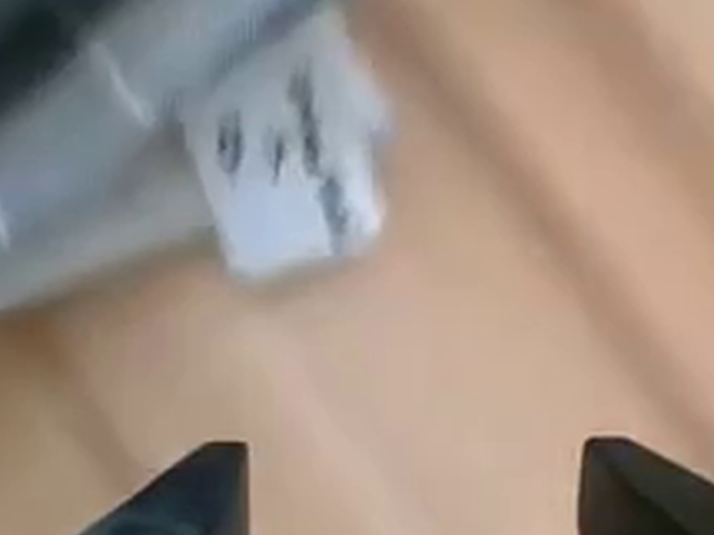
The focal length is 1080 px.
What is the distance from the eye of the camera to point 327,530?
0.842ft

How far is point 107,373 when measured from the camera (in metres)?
0.257

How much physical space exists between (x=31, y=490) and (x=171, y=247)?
0.067 m

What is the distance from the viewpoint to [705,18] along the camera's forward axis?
289 millimetres

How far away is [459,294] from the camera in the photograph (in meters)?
0.270

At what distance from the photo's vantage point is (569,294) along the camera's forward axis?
27.3 centimetres

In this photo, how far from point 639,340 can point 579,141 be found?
5.3 centimetres

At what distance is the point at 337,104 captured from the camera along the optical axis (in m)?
0.274

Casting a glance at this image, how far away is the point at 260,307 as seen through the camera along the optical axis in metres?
0.264

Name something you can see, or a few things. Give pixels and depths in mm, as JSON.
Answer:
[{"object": "white label", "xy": [290, 157], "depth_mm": 270}]

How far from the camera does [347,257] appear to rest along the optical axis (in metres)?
0.268

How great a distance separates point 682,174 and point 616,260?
0.029 metres

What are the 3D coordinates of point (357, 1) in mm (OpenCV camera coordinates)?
(0, -68, 279)

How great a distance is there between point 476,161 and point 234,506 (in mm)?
196

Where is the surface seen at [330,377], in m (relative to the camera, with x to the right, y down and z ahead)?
(-0.007, 0.027, 0.263)
